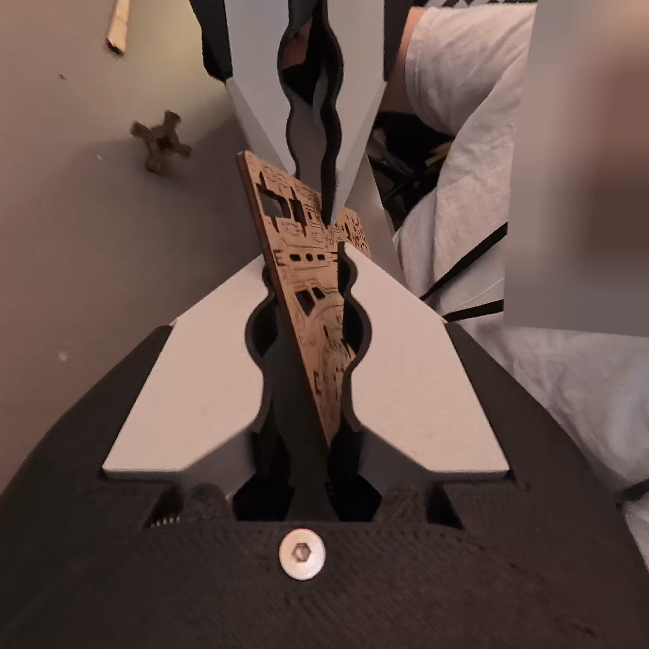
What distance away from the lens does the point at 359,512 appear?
0.634 feet

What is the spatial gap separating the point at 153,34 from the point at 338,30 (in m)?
0.15

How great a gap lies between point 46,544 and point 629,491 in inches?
13.55

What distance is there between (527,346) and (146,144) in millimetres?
298

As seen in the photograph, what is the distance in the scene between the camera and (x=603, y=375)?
27.5 centimetres

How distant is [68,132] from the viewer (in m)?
0.16

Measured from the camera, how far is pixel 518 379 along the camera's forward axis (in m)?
0.32

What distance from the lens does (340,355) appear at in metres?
0.13

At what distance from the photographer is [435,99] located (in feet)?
1.26

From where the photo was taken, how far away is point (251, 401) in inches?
3.04

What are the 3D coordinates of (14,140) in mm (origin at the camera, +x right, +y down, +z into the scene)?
(-122, -73, 142)

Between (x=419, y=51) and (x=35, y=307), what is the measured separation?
0.41 m

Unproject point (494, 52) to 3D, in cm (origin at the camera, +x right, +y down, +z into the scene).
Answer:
(15.6, -25.0, 33.6)

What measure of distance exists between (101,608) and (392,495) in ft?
0.13

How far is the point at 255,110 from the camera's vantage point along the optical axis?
14.5 centimetres

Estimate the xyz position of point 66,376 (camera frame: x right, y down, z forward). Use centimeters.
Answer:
(-8.7, 1.7, 13.1)

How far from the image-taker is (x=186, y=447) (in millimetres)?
69

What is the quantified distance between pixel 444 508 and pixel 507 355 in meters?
0.29
